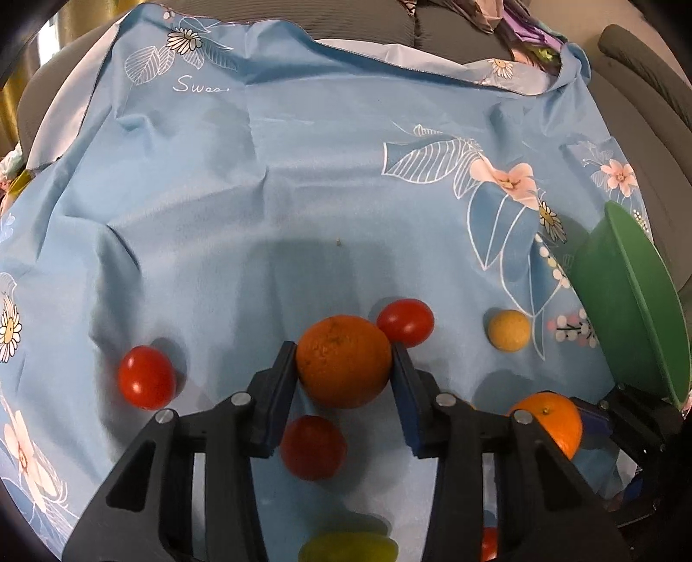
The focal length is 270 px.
Let me know the depth of the spot at pixel 350,100. (Unit: centimetres) A rough figure will do. Number only.

27

Need the farther of the spot at pixel 415,330 and the blue flowered cloth at pixel 259,194 from the camera.

blue flowered cloth at pixel 259,194

Checking: how far is the spot at pixel 333,59 from my camera right now? (Unit: centimetres) A rough figure will do. Number only.

30

The spot at pixel 308,63 is how far from the camera? (Unit: centimetres) A rough figure will do. Number only.

29

